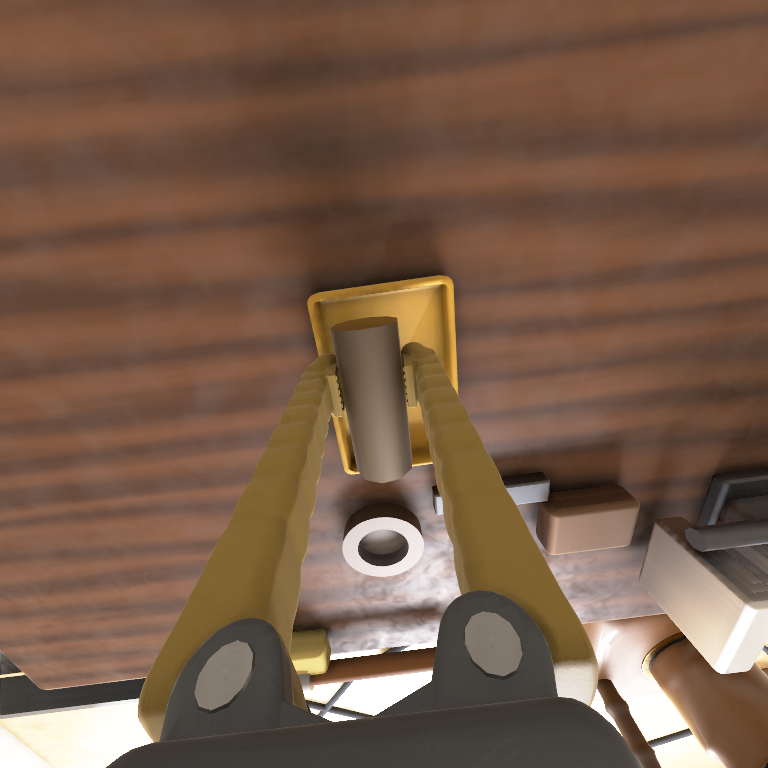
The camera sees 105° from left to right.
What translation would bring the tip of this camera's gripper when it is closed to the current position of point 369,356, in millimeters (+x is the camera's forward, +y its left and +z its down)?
(-43, 1, -10)

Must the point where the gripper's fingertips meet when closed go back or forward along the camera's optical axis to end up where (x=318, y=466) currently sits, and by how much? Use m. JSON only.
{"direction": "back", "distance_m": 0.094}

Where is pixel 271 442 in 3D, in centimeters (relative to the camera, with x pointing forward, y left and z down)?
(12.8, 4.9, 2.5)

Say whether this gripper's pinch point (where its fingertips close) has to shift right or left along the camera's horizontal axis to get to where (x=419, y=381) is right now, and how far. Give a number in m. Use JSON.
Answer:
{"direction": "right", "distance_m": 0.031}

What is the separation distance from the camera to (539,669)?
0.045 meters

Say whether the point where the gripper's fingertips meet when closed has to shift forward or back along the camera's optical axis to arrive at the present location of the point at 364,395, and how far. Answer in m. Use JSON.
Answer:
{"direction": "back", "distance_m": 0.032}

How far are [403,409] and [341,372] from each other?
5.3 centimetres

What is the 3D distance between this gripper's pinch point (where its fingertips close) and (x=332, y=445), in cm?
12.0

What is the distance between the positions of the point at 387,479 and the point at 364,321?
12.1 cm

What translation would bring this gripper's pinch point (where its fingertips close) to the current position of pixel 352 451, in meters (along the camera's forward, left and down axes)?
(0.079, 0.025, 0.079)

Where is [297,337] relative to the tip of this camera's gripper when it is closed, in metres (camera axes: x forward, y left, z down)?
(0.039, 0.071, -0.036)

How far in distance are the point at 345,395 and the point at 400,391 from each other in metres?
0.040

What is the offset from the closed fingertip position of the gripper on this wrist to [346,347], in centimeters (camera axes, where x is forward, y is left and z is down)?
(-4.1, 1.6, -1.6)

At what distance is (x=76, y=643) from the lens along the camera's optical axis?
0.420 metres

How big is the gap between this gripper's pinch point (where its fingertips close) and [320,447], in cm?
9.3

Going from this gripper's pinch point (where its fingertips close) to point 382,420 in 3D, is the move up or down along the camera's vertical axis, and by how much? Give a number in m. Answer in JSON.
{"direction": "down", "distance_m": 0.033}

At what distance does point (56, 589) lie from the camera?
1.243 ft

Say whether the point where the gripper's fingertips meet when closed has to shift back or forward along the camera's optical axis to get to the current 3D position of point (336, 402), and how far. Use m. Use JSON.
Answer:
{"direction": "back", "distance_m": 0.031}

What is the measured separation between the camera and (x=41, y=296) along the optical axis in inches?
9.86

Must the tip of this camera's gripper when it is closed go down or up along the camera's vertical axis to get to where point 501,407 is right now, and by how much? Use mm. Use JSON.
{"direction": "down", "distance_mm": 32}
